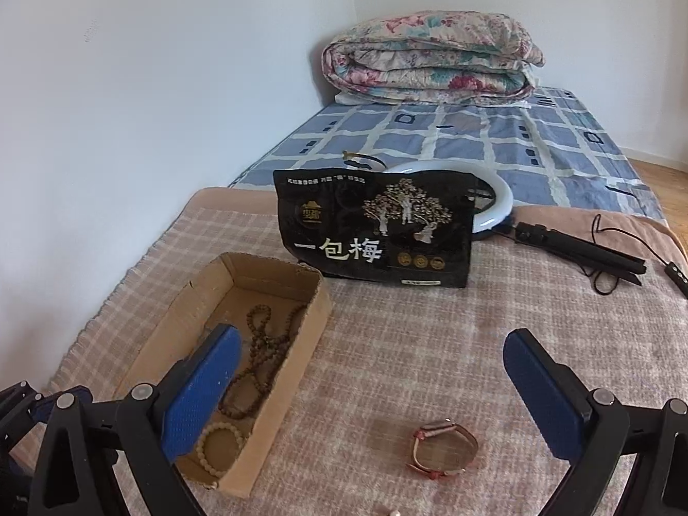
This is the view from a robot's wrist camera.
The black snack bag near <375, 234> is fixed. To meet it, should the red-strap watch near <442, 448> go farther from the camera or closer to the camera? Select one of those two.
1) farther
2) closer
1
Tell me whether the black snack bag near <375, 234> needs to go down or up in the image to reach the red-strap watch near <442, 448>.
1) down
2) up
1
